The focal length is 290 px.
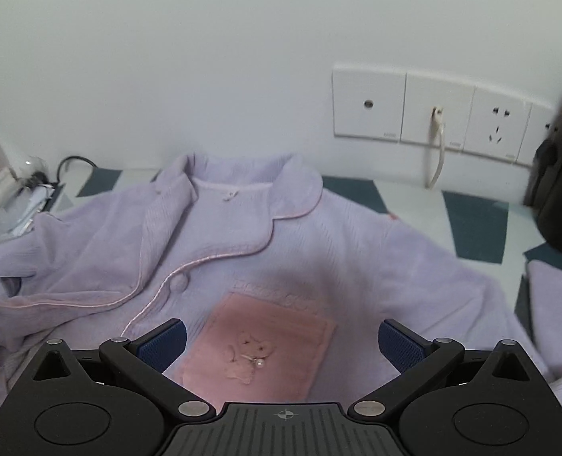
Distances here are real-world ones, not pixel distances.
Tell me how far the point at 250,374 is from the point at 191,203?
9.41 inches

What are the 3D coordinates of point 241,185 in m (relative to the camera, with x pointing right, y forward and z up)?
(-0.052, 0.398, 0.057)

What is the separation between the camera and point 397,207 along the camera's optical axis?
0.359 m

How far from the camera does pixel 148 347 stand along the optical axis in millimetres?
93

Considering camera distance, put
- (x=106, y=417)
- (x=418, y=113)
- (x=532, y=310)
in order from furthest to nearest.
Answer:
(x=418, y=113) > (x=532, y=310) > (x=106, y=417)

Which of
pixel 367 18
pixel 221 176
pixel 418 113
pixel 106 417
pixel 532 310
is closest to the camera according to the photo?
pixel 106 417

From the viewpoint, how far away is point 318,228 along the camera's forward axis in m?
0.330

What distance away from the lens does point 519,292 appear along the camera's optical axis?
24.8cm

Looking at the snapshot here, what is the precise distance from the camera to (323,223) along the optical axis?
0.334 m

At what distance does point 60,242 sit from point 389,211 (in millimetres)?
468

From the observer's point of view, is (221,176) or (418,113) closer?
(418,113)

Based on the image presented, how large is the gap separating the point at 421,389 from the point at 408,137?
352mm

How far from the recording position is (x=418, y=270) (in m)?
0.274

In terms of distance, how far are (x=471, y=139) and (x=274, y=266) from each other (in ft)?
0.972

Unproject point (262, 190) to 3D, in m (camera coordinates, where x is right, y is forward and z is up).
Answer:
(-0.023, 0.360, 0.045)

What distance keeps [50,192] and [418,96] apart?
28.61 inches

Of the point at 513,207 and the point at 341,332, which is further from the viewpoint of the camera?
the point at 513,207

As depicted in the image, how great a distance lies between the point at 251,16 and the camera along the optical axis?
293 mm

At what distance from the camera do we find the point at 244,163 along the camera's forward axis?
1.408ft

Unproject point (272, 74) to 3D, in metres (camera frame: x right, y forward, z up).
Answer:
(-0.010, 0.343, 0.194)

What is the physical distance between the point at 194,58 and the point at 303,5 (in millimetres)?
162

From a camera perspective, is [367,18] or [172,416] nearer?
[172,416]

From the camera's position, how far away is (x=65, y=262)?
322mm
